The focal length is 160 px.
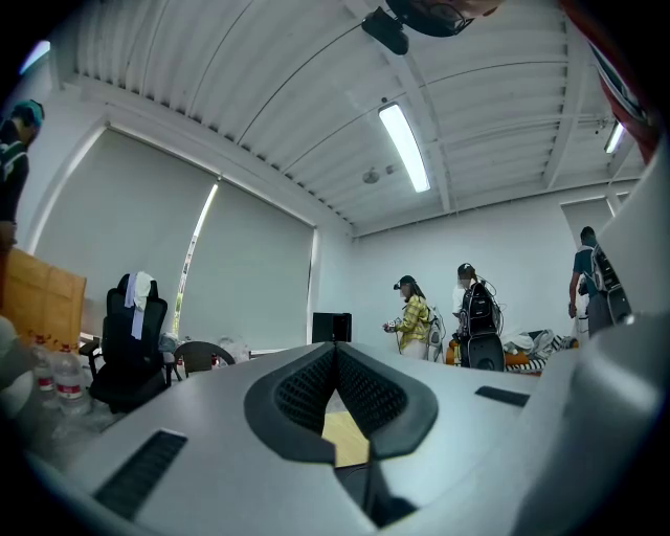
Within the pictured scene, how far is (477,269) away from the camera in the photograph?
2364 millimetres

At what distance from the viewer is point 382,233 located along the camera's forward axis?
146.10 inches

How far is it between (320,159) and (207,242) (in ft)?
6.47

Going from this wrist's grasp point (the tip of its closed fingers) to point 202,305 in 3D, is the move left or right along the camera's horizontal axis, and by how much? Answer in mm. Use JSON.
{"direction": "left", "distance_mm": 1663}

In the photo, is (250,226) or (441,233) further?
(441,233)

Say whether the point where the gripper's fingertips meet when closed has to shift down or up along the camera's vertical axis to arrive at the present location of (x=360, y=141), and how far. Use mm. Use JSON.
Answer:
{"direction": "up", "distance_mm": 1731}

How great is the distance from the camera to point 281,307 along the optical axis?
8.199 ft

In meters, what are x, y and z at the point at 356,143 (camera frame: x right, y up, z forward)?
(0.280, 1.667, 1.804)

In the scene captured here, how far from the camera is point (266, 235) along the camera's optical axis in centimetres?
244.0

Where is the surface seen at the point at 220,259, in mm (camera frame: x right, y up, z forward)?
(-1542, 113, 1847)

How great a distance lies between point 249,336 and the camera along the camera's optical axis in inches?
79.58

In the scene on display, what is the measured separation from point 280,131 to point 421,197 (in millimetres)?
2661

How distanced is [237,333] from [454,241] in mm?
4087

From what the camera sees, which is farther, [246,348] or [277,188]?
[277,188]

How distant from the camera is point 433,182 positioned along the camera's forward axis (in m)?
2.31

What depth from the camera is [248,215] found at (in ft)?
7.26

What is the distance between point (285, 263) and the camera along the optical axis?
2670mm

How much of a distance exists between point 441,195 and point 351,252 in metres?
2.37

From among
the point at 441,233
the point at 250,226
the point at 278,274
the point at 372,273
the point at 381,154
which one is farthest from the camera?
the point at 372,273

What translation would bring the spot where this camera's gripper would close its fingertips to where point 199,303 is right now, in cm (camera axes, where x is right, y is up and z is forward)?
(-168.8, -38.6, 146.7)

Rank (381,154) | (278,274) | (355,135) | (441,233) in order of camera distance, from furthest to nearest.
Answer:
1. (441,233)
2. (278,274)
3. (381,154)
4. (355,135)

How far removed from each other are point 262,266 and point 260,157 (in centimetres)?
171.5

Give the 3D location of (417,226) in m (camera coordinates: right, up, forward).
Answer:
(1.812, 0.911, 3.235)

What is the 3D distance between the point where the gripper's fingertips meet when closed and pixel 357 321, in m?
3.67

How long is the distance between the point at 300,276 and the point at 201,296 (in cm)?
165.4

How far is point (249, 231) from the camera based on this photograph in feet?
7.25

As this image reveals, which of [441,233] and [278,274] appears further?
[441,233]
